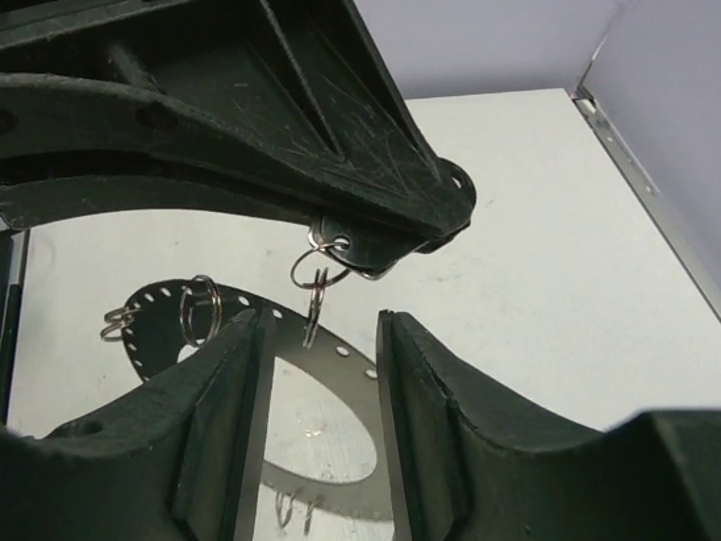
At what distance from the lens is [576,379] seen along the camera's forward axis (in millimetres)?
562

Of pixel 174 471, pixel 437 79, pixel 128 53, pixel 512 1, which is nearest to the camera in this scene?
pixel 174 471

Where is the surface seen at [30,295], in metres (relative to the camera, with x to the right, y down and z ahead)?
(-0.321, 0.024, 0.539)

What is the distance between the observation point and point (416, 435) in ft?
0.301

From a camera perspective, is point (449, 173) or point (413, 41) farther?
point (413, 41)

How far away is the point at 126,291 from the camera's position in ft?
1.818

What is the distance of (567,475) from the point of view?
4.3cm

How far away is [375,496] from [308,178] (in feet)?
1.303

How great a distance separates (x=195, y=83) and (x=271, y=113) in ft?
0.066

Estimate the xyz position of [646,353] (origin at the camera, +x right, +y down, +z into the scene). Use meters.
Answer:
(0.289, 0.083, 0.590)

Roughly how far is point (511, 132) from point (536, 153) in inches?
1.77

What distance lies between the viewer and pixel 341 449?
494 millimetres

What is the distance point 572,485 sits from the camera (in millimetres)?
42

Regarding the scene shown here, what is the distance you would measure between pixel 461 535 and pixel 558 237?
64.2 cm

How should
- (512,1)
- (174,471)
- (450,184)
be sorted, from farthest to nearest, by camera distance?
(512,1) > (450,184) > (174,471)

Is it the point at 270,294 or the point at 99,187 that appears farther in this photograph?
the point at 270,294

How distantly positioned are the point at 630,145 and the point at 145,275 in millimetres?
642

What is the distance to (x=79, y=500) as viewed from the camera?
0.146 feet

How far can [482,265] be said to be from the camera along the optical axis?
628 millimetres

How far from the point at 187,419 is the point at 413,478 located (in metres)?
0.040

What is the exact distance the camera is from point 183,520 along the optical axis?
6.3 centimetres

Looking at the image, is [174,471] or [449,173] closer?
[174,471]

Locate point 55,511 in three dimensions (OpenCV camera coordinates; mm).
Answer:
(-22, 18, 41)
